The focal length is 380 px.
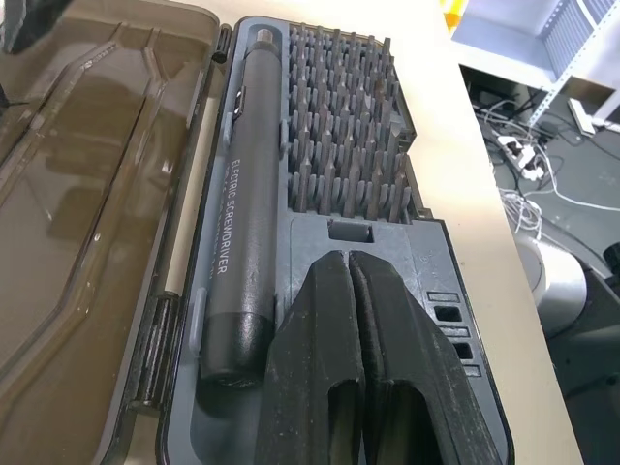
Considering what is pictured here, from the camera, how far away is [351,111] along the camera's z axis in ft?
0.50

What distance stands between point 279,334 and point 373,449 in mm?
25

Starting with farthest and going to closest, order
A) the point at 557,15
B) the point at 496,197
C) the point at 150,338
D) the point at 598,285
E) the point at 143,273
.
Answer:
the point at 557,15 > the point at 598,285 > the point at 496,197 > the point at 143,273 > the point at 150,338

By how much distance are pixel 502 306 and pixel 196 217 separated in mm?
107

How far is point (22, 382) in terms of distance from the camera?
8.9 centimetres

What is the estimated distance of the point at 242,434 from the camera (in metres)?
0.08

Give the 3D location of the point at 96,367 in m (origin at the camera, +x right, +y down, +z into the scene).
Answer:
(-0.054, 0.033, 0.095)

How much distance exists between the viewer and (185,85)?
0.538ft

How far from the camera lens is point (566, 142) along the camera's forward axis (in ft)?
4.03

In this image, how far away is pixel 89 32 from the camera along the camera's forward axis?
17.2cm

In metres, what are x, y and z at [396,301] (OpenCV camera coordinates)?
(0.016, 0.012, 0.070)

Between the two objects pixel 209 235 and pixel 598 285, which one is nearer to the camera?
pixel 209 235

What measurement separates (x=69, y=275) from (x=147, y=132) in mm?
63

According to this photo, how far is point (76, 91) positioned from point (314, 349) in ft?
0.48

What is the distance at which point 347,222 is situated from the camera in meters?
0.12

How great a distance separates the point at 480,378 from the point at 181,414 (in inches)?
2.83

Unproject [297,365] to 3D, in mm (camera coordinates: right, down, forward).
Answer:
(-2, 21, 61)

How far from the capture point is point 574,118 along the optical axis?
1280 mm

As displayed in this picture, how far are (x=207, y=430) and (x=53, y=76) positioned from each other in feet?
0.49

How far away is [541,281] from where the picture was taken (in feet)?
0.89

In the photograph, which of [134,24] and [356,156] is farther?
[134,24]

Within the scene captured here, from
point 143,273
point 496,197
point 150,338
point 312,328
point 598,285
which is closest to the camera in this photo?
point 312,328

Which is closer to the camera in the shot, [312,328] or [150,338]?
[312,328]
